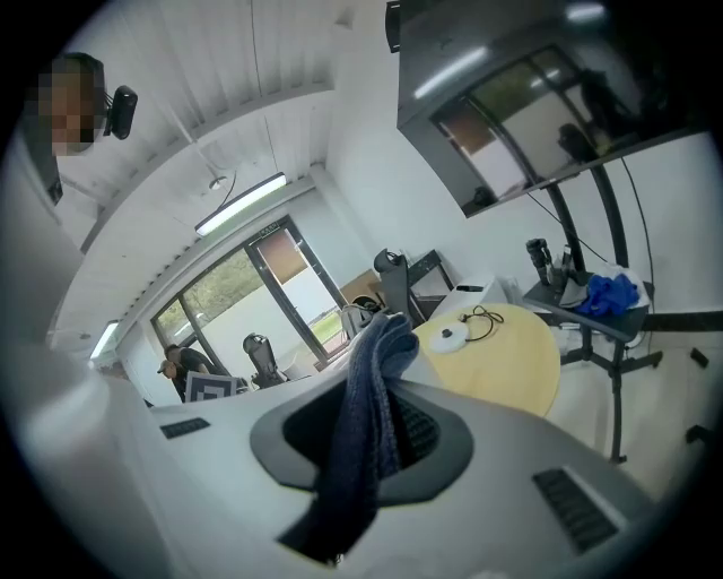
* **direct distance the point at (372, 205)–the point at (402, 141) (centimetres):** 92
* **the point at (373, 156) distance from viewpoint (centimetres):** 139
* **3D dist the point at (249, 268) to the point at (453, 199) (centimetres):** 302
* **lens-to-point at (436, 222) distance (centimetres):** 131
* **distant one of the point at (372, 205), the point at (453, 199):** point at (372, 205)
* **spatial distance the point at (436, 222) to the point at (507, 216) (centimetres):** 59
